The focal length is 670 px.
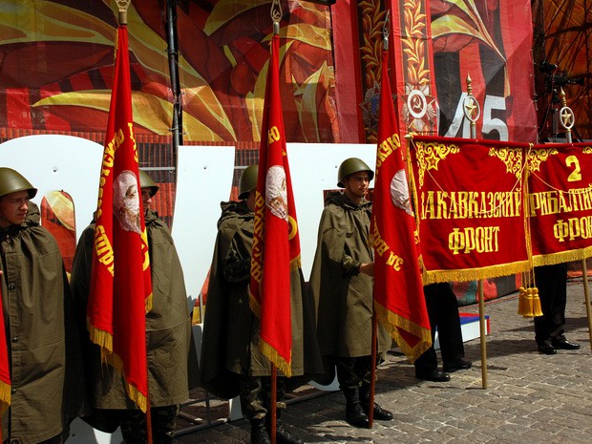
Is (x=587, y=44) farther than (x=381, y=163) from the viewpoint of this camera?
Yes

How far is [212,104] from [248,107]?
21.5 inches

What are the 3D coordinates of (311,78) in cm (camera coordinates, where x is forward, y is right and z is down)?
(923, 22, -199)

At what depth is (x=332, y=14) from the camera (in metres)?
9.50

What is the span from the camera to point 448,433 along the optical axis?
4962mm

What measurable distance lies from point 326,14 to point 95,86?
370 centimetres

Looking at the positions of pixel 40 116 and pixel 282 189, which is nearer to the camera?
pixel 282 189

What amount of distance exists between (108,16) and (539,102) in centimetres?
1229

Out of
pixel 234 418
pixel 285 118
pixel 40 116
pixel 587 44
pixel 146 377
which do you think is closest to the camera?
pixel 146 377

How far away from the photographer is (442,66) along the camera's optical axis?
10.2 m

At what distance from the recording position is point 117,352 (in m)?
3.93

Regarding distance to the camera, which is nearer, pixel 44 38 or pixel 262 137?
pixel 262 137

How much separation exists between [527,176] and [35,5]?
5335 mm

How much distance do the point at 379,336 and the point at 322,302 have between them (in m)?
0.56

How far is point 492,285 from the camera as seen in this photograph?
37.0 ft

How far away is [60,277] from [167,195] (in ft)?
12.3

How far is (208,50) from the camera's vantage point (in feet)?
26.7

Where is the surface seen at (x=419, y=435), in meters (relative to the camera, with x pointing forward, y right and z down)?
(4.97, 0.92, 1.60)

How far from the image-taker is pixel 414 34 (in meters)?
9.16

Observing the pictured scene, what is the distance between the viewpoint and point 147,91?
7.57m

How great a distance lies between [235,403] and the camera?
18.3ft

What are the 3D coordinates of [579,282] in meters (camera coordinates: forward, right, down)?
(12.95, 5.53, 1.17)

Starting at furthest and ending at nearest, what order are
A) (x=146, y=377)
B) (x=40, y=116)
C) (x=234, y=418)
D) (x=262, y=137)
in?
(x=40, y=116)
(x=234, y=418)
(x=262, y=137)
(x=146, y=377)
